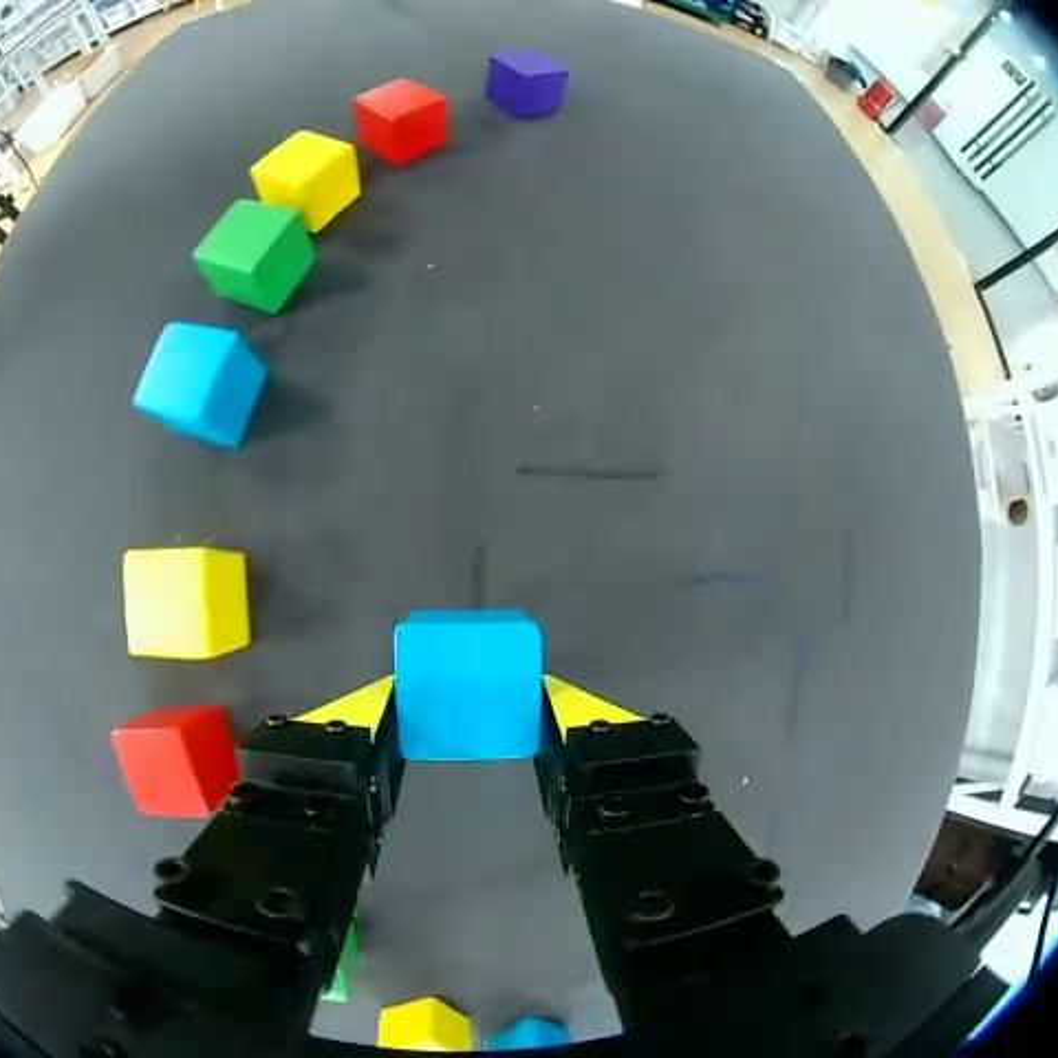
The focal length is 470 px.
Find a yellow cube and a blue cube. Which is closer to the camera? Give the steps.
Yellow cube: pixel (186, 594), depth ≈ 10.6 cm
Blue cube: pixel (468, 666), depth ≈ 8.6 cm
Comparison: 8.6 < 10.6
Closer: blue cube
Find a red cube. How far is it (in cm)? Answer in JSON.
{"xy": [395, 137], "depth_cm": 14.8}
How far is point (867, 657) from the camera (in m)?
0.150
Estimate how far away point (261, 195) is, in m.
0.142
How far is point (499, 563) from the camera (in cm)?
14.4
